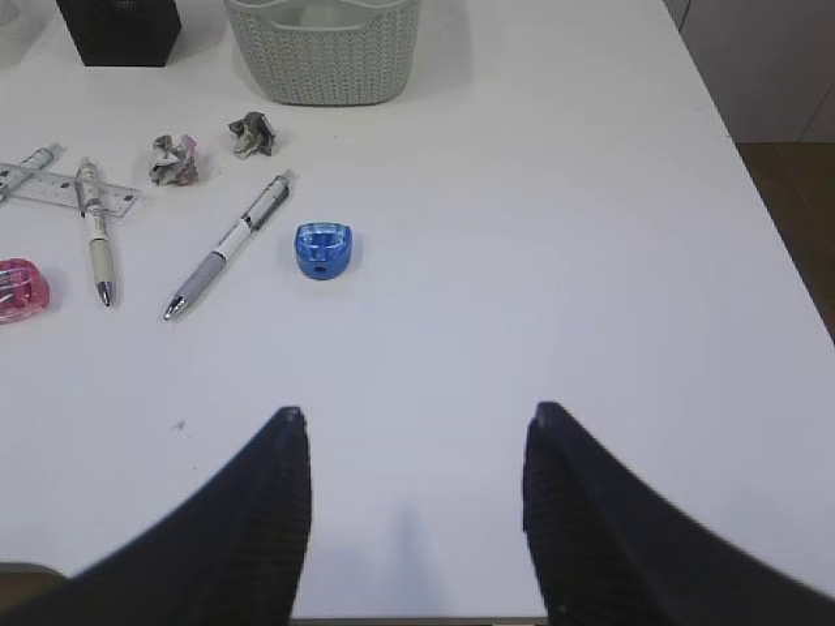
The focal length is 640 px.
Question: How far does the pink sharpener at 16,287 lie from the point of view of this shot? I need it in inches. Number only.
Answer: 15.7

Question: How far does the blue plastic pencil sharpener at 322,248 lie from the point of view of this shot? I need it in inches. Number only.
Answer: 16.4

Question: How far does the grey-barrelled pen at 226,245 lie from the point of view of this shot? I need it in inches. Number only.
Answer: 16.9

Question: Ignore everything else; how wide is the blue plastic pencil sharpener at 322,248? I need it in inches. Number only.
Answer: 1.4

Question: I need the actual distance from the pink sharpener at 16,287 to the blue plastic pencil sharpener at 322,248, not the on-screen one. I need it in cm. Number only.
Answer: 18.8

